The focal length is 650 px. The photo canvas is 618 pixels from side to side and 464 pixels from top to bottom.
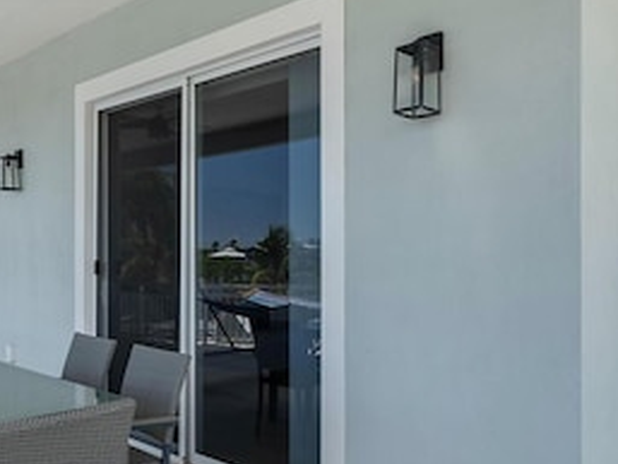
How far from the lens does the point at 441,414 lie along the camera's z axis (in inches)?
97.3

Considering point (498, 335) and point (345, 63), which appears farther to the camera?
point (345, 63)

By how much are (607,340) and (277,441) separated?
180cm

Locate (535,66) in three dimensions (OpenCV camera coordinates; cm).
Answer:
(80, -58, 224)

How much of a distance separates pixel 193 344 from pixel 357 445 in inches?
55.6

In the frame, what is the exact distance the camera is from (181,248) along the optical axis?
12.9 ft

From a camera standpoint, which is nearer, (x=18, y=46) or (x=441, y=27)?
(x=441, y=27)

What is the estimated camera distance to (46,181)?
16.3ft

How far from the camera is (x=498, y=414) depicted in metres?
2.30

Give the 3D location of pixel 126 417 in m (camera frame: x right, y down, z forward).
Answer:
(-0.52, 0.54, 1.89)

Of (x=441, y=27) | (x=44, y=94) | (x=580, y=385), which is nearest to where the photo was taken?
(x=580, y=385)

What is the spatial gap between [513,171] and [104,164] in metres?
3.18

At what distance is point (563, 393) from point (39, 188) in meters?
4.19

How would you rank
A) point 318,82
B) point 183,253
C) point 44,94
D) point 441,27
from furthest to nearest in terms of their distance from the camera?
point 44,94 > point 183,253 > point 318,82 > point 441,27

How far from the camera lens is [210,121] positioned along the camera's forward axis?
383 cm

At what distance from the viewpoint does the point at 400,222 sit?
2.64 m

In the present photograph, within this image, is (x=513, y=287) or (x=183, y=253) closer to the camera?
(x=513, y=287)

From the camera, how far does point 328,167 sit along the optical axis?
2.93m

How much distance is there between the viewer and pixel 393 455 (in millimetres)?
2626

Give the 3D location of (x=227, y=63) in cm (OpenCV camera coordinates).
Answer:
(-43, -91, 366)

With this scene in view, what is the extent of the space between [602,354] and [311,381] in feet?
4.71

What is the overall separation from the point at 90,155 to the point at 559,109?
11.1ft

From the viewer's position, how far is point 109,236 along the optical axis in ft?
15.0
